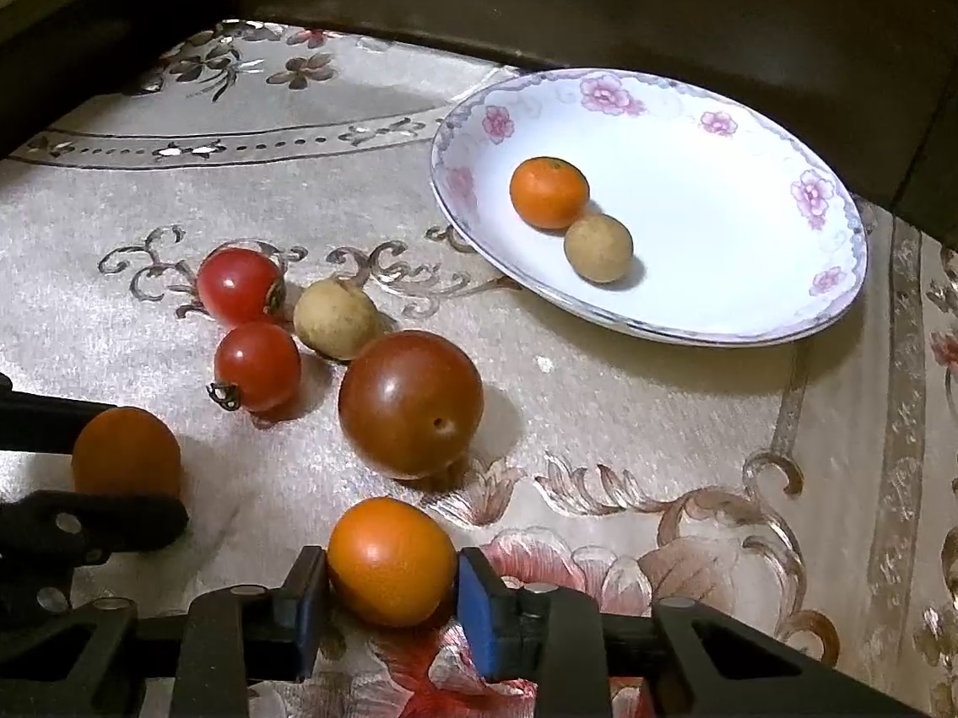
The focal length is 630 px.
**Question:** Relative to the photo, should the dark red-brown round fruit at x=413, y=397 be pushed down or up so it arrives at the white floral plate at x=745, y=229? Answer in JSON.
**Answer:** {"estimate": "up"}

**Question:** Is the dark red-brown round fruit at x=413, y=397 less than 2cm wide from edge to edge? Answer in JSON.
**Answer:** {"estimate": false}

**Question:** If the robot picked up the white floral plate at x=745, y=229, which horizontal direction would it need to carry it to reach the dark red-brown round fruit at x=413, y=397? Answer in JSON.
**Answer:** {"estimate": "left"}

